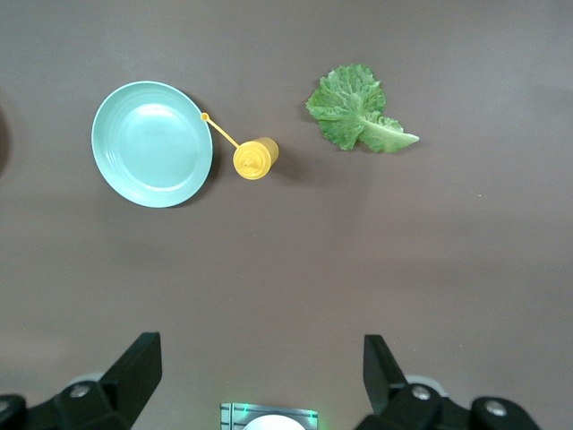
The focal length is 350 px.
If this image were shown on a transparent display and viewed from its front, is the yellow mustard bottle near (254,158) to the left or right of the ruffled green lettuce leaf?
1: left
2: right
-> 1
Which edge of the image, left or right, should be trimmed inward to remove the ruffled green lettuce leaf while keeping the yellow mustard bottle near (254,158)?
1: right
2: left
-> 1
